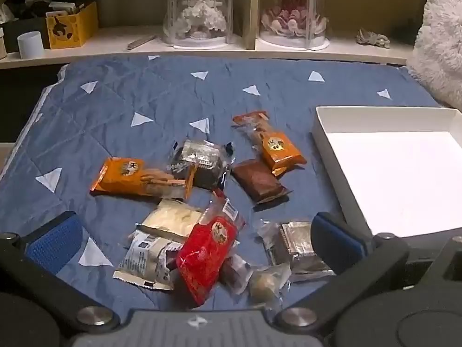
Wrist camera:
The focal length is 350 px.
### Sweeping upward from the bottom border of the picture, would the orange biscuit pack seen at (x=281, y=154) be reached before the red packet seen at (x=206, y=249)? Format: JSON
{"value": "no"}

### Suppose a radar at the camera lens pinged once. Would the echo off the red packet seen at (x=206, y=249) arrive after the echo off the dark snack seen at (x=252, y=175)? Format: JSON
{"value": "no"}

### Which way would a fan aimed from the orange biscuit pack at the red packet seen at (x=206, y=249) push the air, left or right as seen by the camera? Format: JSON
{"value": "left"}

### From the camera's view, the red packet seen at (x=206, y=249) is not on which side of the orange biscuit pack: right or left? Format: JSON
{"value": "right"}

